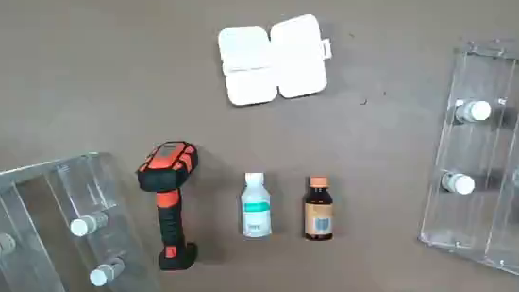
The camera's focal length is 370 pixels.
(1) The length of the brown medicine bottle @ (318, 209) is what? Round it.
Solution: 10cm.
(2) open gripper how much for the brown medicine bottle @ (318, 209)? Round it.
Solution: 5cm.
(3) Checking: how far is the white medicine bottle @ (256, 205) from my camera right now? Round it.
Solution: 56cm.
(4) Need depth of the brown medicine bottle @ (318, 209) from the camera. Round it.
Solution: 56cm.
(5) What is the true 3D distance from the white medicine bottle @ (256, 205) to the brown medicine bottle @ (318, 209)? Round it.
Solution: 10cm.
